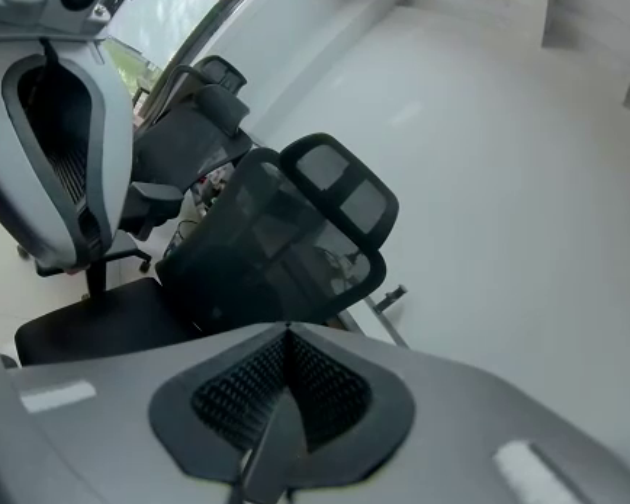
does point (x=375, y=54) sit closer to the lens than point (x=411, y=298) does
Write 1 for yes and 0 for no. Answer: 0
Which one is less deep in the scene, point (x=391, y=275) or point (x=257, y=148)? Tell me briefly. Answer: Looks like point (x=257, y=148).
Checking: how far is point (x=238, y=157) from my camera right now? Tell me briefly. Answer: About 1.02 m.
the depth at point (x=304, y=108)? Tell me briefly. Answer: Looks like 1.67 m.
